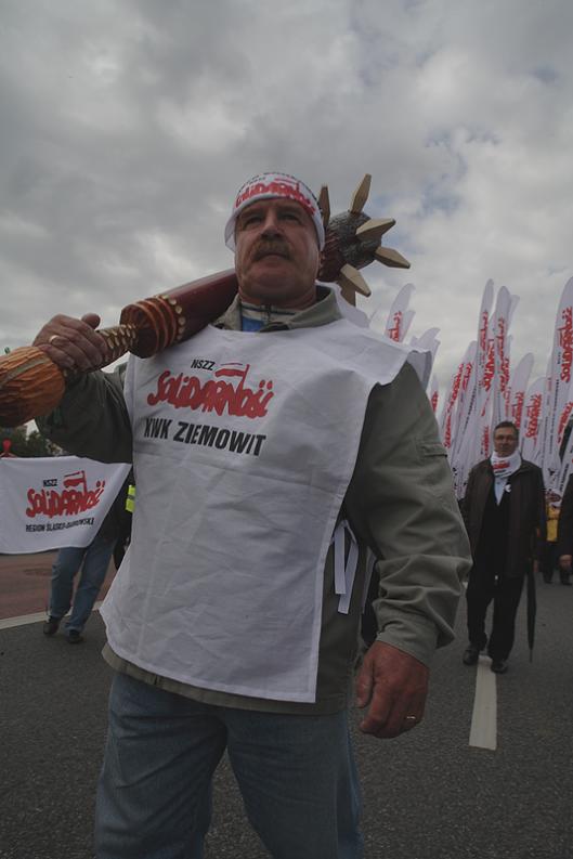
Operator: Measure how far the white bandana headband seen at [274, 191] and the blue jeans seen at [189, 758] are from each other. [m]
Robot: 1.22
Operator: Taking 2 m as the threshold, is the jacket sleeve seen at [408, 518] beyond it from the camera? Reply YES or NO.
Robot: NO
Operator: Between the white bandana headband seen at [274, 191] and the blue jeans seen at [189, 758], which is further from where the shot was taken?
Robot: white bandana headband
Operator: I'd like the distance from the camera to the white tabard vest seen at [242, 502]. [m]
Robot: 1.46
Operator: I'd like the distance from the camera to the man with mustache seen at [262, 552]. [m]
Robot: 1.44
Operator: Depth ordering question: the spot at [125, 434] in front of the spot at [245, 529] relative to the camera? Reply YES or NO.
Robot: NO
Operator: Distance of the spot at [399, 375] from the lens? [m]
Robot: 1.60
